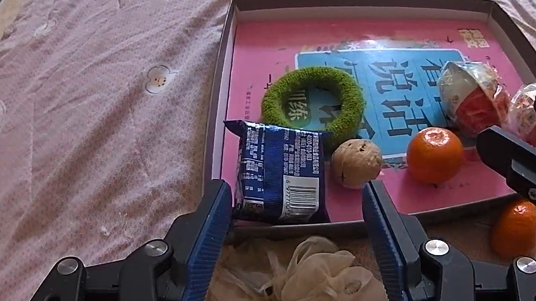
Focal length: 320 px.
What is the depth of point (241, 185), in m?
0.160
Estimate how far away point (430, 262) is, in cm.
7.0
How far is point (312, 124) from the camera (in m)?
0.237
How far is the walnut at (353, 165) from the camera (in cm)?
19.9
